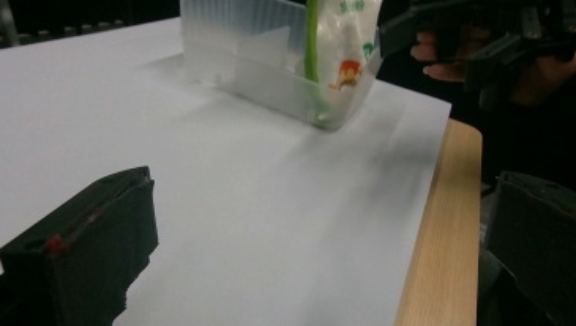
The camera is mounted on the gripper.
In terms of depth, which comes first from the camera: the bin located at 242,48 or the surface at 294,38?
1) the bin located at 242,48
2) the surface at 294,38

1

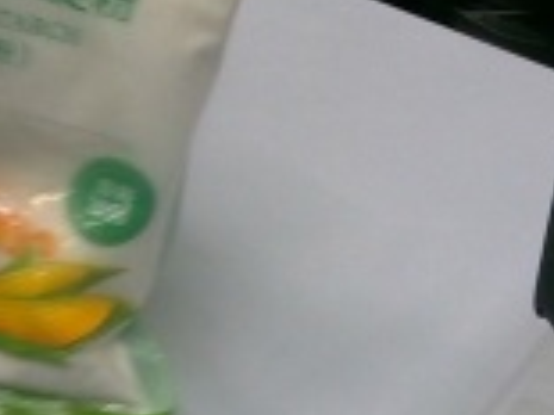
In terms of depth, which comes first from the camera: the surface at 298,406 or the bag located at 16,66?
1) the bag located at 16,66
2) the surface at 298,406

1

